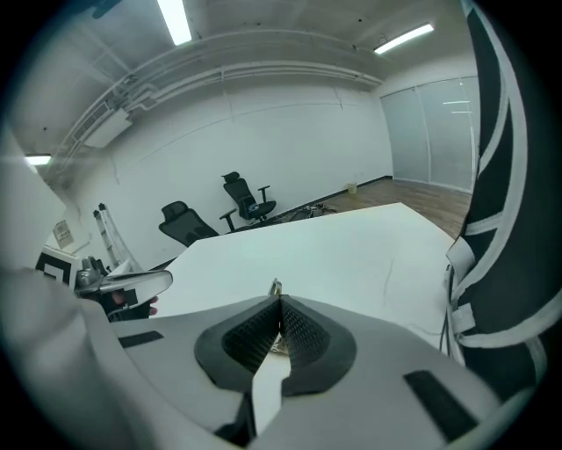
Q1. Please identify which of the spot at pixel [344, 152] and the spot at pixel [300, 271] is nearest the camera.
A1. the spot at pixel [300, 271]

Q2. Please identify which of the spot at pixel [279, 216] and the spot at pixel [204, 178] is nearest the camera.
A2. the spot at pixel [204, 178]

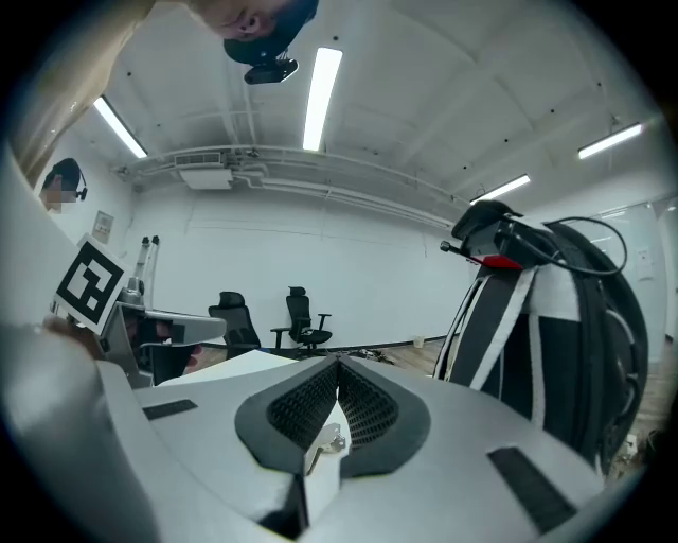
Q3. Please identify which of the spot at pixel [446, 204] and the spot at pixel [453, 176] is nearest the camera.
A3. the spot at pixel [453, 176]

Q4. Please identify which of the spot at pixel [275, 268] and the spot at pixel [435, 373] is nearest the camera.
A4. the spot at pixel [435, 373]

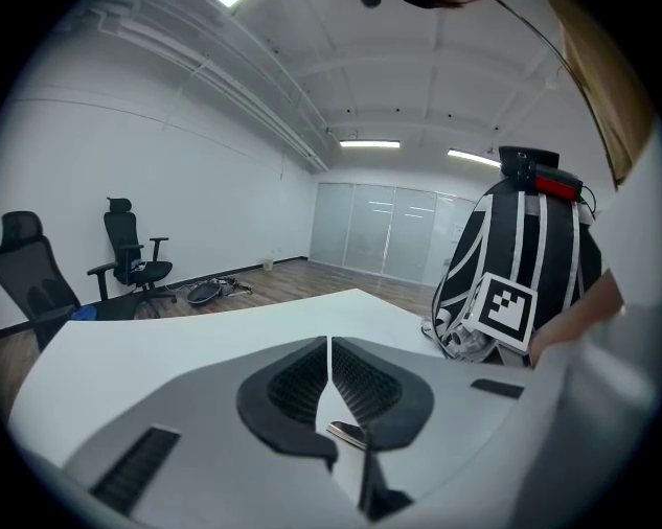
Q5. Please identify which of the spot at pixel [439, 156] and the spot at pixel [259, 290] is nearest the camera.
A5. the spot at pixel [259, 290]

Q6. Please identify which of the spot at pixel [246, 273] and the spot at pixel [272, 298] is nearest the camera.
A6. the spot at pixel [272, 298]

